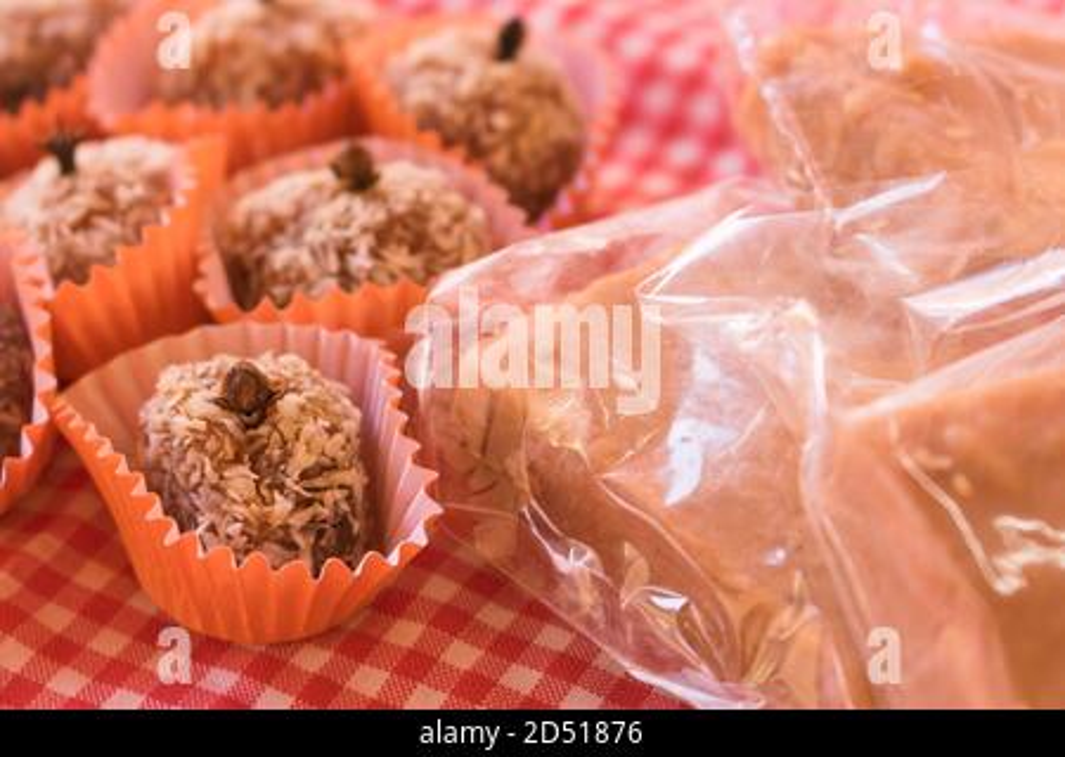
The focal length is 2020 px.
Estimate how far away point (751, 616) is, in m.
0.212
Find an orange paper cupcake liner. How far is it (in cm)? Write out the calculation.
Position in the image: (216, 571)
Opposite edges: (55, 415), (420, 547)
Span in pixels = √((420 − 55)² + (547 − 415)²) = 388 px
True span ≈ 4.4 cm
Depth = focal length × true span ÷ span in pixels = 2020 × 4.4 ÷ 388 = 22.9 cm
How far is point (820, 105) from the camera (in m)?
0.265
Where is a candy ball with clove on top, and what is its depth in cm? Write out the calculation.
Position in the image: (349, 230)
Opposite edges: (221, 247), (483, 211)
Span in pixels = √((483 − 221)² + (247 − 211)²) = 264 px
True span ≈ 3.4 cm
Depth = focal length × true span ÷ span in pixels = 2020 × 3.4 ÷ 264 = 26.0 cm
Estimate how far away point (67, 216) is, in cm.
26.0
